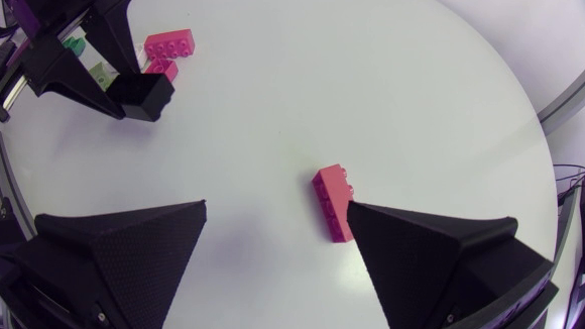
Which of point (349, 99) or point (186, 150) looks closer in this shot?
point (186, 150)

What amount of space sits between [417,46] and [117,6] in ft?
1.34

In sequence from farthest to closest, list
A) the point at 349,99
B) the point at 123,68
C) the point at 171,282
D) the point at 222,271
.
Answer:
the point at 349,99, the point at 222,271, the point at 123,68, the point at 171,282

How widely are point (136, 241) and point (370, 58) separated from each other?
0.32m

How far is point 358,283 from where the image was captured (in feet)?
0.61

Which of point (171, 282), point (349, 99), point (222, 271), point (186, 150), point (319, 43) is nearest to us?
point (171, 282)

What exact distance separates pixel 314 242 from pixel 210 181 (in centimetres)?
11.0

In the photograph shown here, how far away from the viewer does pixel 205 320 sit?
0.16 metres

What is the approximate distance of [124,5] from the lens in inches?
4.08

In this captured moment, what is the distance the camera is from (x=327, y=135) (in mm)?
232

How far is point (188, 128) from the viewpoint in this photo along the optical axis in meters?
0.22

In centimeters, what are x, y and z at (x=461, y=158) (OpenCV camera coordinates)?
(22.4, -0.3, 24.4)

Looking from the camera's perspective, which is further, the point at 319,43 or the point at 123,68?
the point at 319,43

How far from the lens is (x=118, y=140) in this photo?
0.670 feet

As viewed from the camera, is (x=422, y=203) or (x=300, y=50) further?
(x=300, y=50)

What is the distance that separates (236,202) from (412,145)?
200 mm

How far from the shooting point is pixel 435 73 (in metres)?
0.29

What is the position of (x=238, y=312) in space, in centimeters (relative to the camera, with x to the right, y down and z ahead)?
(-4.5, 13.0, 16.7)

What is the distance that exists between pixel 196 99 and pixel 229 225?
14.1 cm

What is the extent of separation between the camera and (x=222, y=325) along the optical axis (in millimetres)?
160

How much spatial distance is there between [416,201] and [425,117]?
0.11 metres

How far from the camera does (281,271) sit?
7.25 inches

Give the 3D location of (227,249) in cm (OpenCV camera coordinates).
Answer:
(-5.5, 7.5, 18.5)
